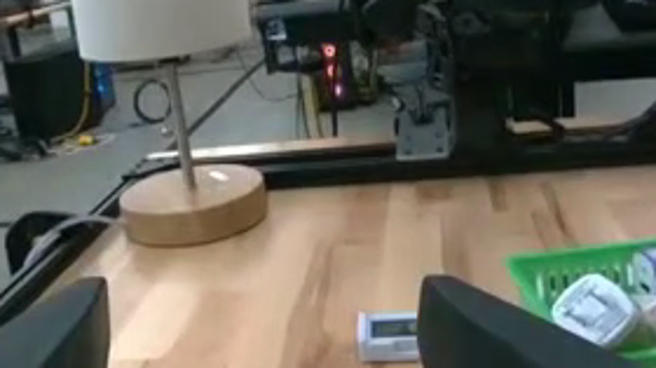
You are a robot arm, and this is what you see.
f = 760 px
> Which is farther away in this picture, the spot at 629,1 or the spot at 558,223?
The spot at 629,1.
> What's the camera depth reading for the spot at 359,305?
Approximately 52.2 centimetres.
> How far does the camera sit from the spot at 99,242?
Approximately 68.0 centimetres.
